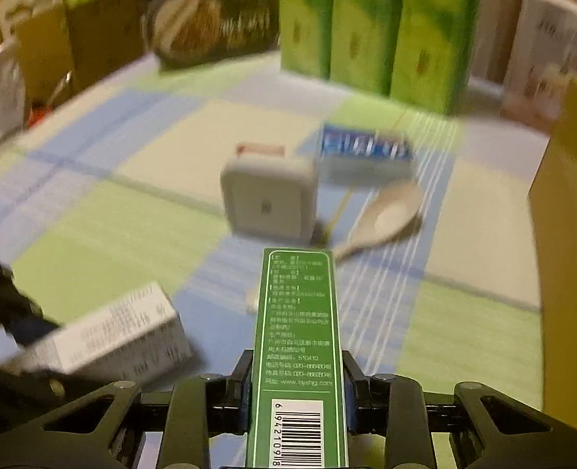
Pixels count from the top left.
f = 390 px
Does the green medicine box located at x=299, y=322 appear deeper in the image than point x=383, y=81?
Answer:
nope
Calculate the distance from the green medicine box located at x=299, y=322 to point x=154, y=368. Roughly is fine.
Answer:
0.11 meters
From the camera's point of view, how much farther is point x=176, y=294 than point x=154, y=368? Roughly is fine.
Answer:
0.06 meters
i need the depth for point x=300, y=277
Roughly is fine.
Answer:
0.14 meters
